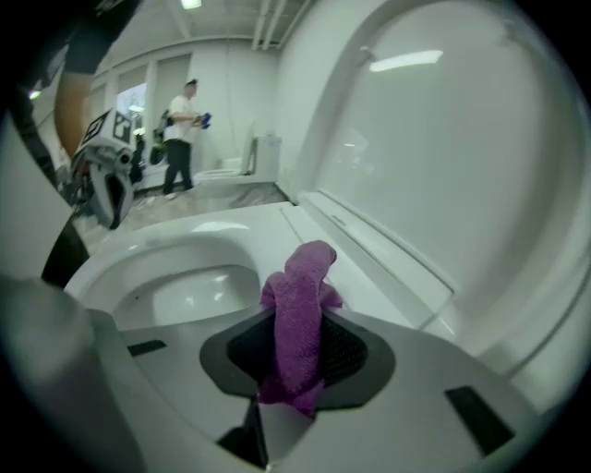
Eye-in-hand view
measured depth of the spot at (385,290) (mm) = 134
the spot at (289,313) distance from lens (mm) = 83
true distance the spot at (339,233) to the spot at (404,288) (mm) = 113
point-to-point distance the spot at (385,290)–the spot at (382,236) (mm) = 75
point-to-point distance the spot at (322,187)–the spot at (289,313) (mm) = 280
